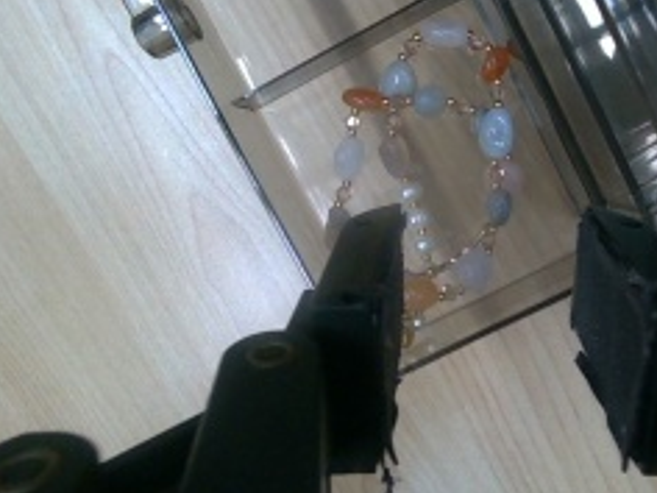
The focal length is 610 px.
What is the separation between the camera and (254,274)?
24.3 centimetres

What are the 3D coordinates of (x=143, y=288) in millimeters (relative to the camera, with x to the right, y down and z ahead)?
(-70, 16, 250)

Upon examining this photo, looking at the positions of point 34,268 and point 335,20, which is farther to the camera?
point 34,268

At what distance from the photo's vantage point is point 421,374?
238 millimetres

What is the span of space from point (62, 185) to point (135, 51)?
58mm

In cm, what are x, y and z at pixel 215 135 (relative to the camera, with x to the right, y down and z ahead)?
(-4.1, -4.2, 23.8)

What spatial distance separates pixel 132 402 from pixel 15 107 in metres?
0.122

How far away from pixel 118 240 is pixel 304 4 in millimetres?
115

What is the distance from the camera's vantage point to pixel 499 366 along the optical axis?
0.762 ft

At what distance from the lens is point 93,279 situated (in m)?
0.253

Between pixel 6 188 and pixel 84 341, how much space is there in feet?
0.215

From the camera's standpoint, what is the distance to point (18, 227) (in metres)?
0.255

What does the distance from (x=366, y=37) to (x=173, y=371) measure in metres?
0.150

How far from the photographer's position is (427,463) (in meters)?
0.242

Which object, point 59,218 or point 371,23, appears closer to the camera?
point 371,23

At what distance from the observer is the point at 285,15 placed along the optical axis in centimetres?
22.9

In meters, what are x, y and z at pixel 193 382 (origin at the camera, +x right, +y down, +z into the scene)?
(-0.052, 0.054, 0.253)

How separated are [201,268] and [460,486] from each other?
0.134 m

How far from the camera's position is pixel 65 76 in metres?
0.244

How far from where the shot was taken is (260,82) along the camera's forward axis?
23.5 cm
